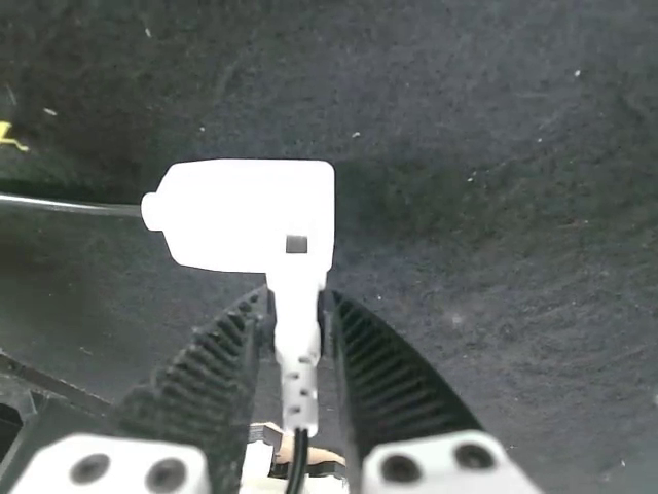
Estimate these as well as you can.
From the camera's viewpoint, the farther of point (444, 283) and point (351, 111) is point (444, 283).
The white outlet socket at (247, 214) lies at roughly 12.5 centimetres from the camera.
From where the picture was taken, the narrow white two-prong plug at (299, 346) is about 12.2 centimetres away.
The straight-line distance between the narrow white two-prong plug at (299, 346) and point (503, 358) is 10.5 centimetres.
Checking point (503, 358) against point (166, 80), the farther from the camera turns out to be point (503, 358).
